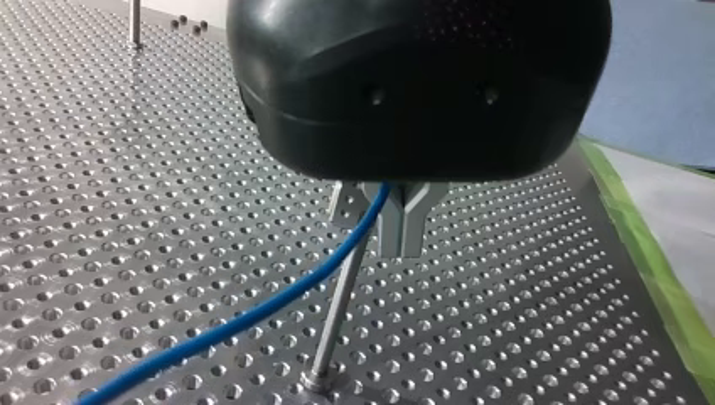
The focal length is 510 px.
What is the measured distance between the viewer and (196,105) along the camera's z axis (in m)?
0.508

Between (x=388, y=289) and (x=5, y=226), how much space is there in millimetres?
238

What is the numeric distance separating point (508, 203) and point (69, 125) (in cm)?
39.4

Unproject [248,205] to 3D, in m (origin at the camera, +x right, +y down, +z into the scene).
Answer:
(-0.087, -0.010, 0.389)

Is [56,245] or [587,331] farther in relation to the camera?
[587,331]

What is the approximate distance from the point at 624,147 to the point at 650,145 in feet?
0.151

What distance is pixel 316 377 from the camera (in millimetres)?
266

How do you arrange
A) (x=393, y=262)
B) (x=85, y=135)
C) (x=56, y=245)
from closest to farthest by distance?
1. (x=56, y=245)
2. (x=393, y=262)
3. (x=85, y=135)

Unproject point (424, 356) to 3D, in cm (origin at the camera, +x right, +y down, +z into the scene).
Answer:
(3.6, 8.2, 30.5)

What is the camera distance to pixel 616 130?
32.62 inches

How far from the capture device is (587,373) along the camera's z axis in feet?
1.080

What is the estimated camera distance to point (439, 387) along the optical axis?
288 millimetres

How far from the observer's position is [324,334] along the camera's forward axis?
0.826 ft

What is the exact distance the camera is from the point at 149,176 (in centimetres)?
38.7

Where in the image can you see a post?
(336,321)

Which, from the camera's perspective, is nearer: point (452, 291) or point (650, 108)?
point (452, 291)

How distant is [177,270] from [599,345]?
28.5 centimetres

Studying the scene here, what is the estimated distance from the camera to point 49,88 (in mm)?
461
